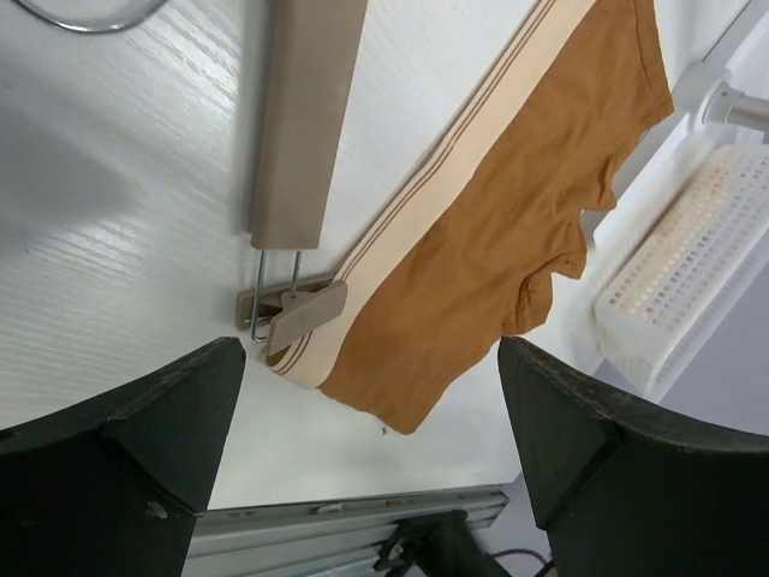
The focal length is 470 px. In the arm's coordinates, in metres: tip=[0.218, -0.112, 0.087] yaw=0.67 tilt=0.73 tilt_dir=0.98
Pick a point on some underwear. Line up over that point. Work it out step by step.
Underwear: pixel (452, 267)
Going straight down, the gripper lands at: (253, 246)
Gap right in the image ≈ 0.134 m
Gap up in the image ≈ -0.078 m
Image right, in the arm's axes = (cos(yaw), sin(yaw)) = (cos(0.67), sin(0.67)) = (0.784, 0.621)
Image up, in the arm's axes = (-sin(yaw), cos(yaw)) = (-0.621, 0.784)
Move = gap right × image right + gap up × image up = 0.134 × (0.784, 0.621) + (-0.078) × (-0.621, 0.784) = (0.153, 0.022) m
Target = tip + move = (0.218, -0.112) + (0.153, 0.022) = (0.371, -0.090) m
Length of the move = √(0.153² + 0.022²) = 0.155 m
Lined up before moving (within 0.02 m)? 0.155 ≥ 0.02, so no
